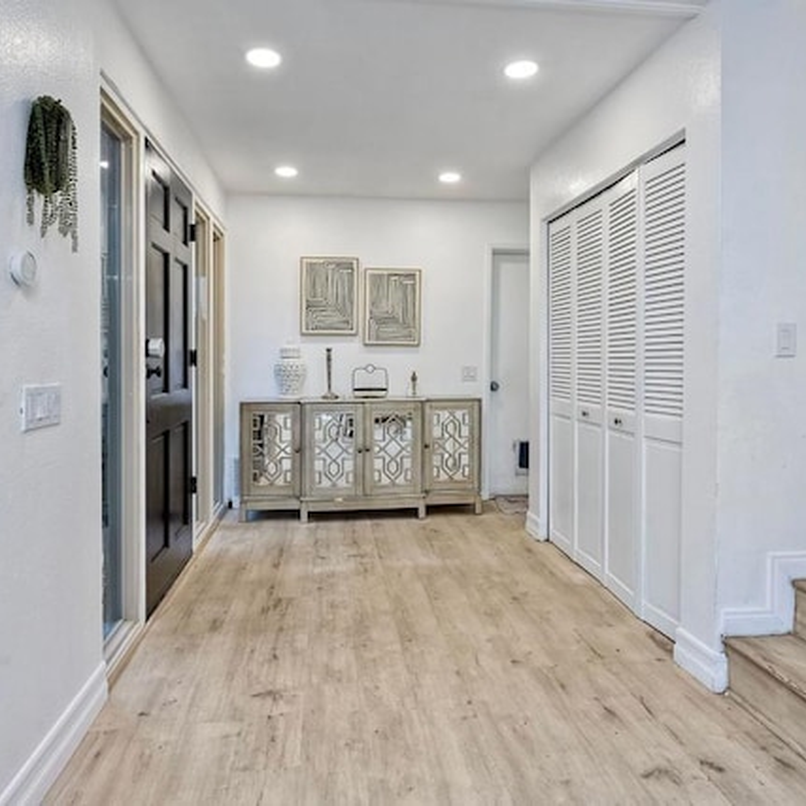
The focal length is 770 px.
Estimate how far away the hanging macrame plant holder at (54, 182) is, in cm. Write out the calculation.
Edges: (44, 96), (44, 237)
Physical span ~ 34.8 cm
Apparent span = 237 - 96 = 141 px
Depth = focal length * physical span / apparent span = 770 * 34.8 / 141 = 190.0 cm
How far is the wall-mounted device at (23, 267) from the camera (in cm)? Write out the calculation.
Edges: (24, 251), (24, 288)
Physical span ~ 8.8 cm
Apparent span = 288 - 251 = 37 px
Depth = focal length * physical span / apparent span = 770 * 8.8 / 37 = 183.1 cm
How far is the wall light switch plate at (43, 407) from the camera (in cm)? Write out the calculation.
Edges: (40, 383), (40, 429)
Physical span ~ 11.4 cm
Apparent span = 429 - 383 = 46 px
Depth = focal length * physical span / apparent span = 770 * 11.4 / 46 = 190.8 cm
